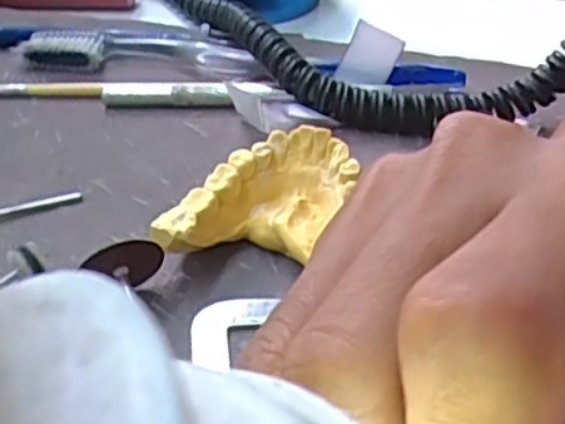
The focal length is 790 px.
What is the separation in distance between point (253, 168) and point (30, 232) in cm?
7.7

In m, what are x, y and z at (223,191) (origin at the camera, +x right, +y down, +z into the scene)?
(-0.018, -0.007, 0.243)

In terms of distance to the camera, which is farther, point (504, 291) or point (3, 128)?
point (3, 128)

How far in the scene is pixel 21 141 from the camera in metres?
0.30

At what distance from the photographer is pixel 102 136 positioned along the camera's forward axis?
0.986 feet

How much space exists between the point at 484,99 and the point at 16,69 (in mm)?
198

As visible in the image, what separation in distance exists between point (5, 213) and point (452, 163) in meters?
0.18

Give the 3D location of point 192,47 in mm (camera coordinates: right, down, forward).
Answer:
(-39, -71, 338)

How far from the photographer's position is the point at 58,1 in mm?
387

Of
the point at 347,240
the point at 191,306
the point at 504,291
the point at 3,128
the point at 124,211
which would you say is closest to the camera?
the point at 504,291

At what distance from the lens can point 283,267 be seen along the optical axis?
24.3 cm

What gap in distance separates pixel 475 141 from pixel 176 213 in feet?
0.40

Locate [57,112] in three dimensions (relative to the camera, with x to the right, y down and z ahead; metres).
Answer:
(-0.090, -0.040, 0.314)

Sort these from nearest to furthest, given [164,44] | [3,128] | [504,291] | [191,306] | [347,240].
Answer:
[504,291] < [347,240] < [191,306] < [3,128] < [164,44]

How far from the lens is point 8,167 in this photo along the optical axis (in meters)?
0.29

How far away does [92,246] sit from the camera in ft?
0.84

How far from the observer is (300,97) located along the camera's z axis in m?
0.30

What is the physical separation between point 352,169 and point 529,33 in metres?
0.57

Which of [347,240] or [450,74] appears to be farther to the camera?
[450,74]

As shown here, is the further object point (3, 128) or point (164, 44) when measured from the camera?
point (164, 44)

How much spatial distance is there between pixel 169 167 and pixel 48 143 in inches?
2.03

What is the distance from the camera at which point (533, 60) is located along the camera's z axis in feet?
2.58

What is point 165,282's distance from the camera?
0.792ft
